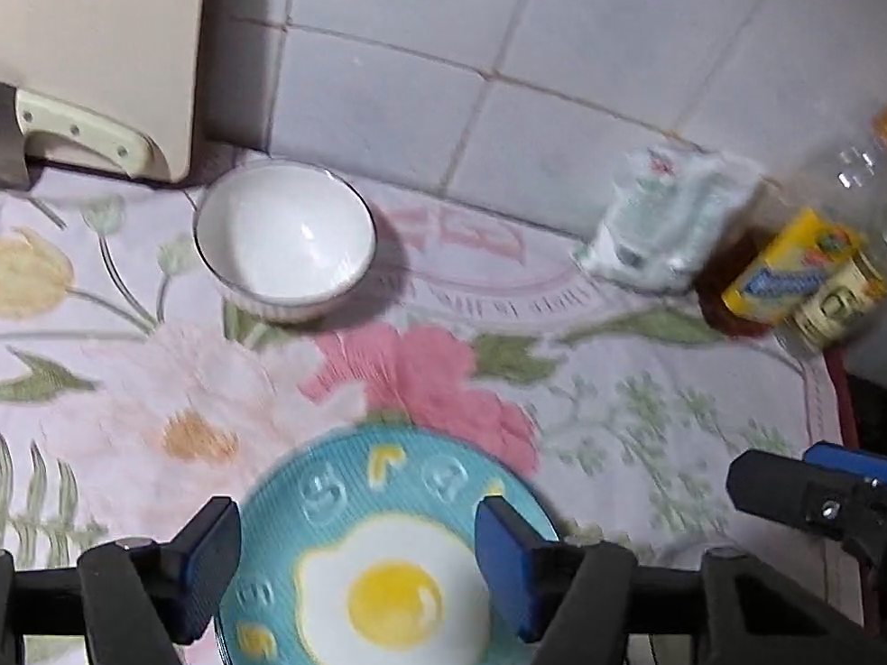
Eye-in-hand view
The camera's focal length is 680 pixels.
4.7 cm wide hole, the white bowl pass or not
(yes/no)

No.

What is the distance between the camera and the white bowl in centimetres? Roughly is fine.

48 cm.

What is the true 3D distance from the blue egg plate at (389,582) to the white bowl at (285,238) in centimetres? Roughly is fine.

25 cm.

